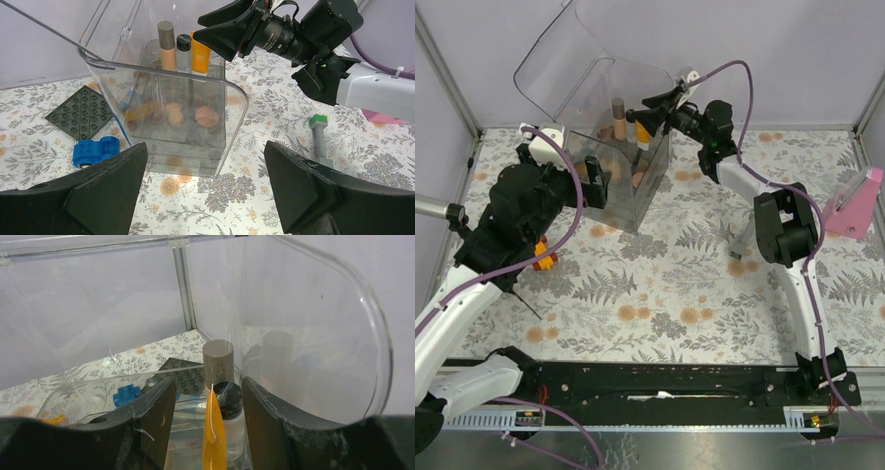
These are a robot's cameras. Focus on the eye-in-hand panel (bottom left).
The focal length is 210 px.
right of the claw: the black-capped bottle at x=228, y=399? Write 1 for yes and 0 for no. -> 1
